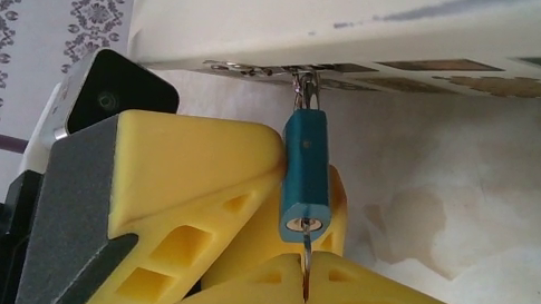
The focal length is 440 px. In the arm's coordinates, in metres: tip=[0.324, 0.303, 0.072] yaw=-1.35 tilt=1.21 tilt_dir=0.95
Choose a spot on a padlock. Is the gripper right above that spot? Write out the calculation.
Padlock: pixel (305, 168)
Where the gripper would land: (490, 270)
Error right in the picture: about 0.005 m (as if seen from straight overhead; perspective puts the point's pixel left of the landing spot)
Error up in the picture: about 0.022 m
Picture right, in the arm's axes = (cos(yaw), sin(yaw)) = (cos(-1.35), sin(-1.35)) = (0.219, -0.976)
Picture up, in the arm's axes = (-sin(yaw), cos(yaw)) = (0.976, 0.219)
Move = error right * picture right + error up * picture up = 0.005 * (0.219, -0.976) + 0.022 * (0.976, 0.219) = (0.023, 0.000) m
Goal = tip + move = (0.324, 0.303) + (0.023, 0.000) = (0.347, 0.303) m
Length of the move = sqrt(0.023^2 + 0.000^2) = 0.023 m
Lined up (within 0.02 m)? 0.023 >= 0.02, so no
